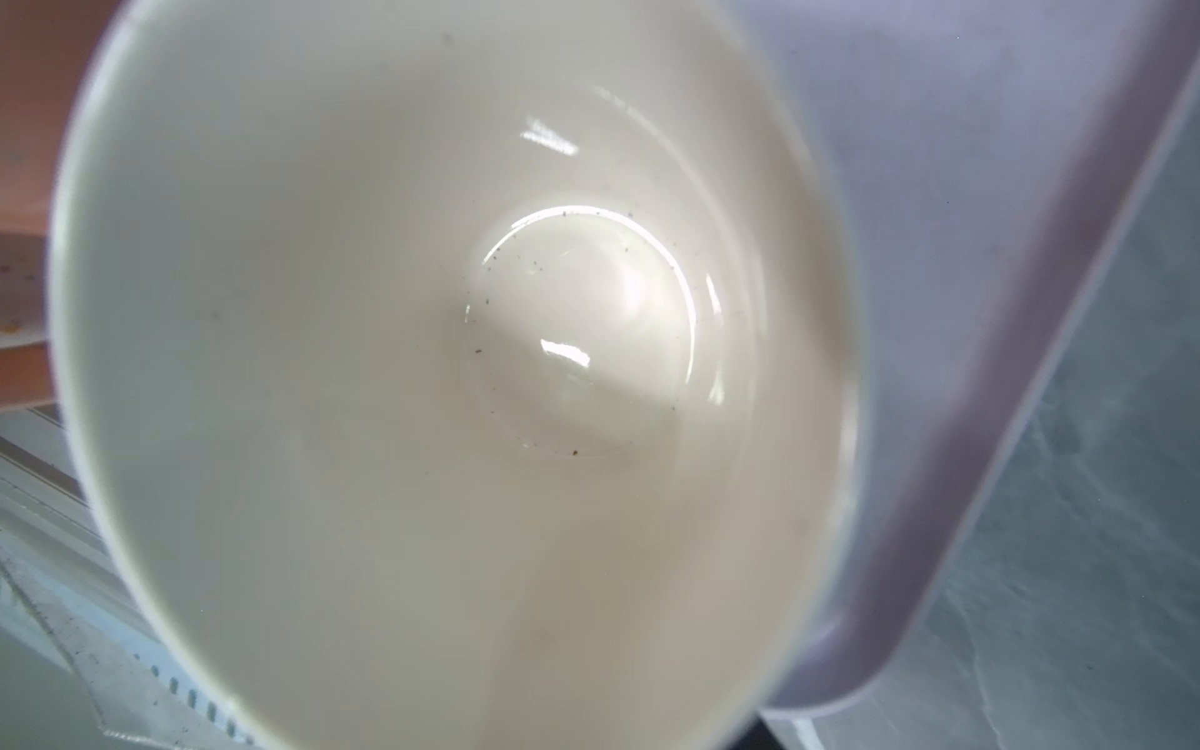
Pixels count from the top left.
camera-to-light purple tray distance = 0.097 m
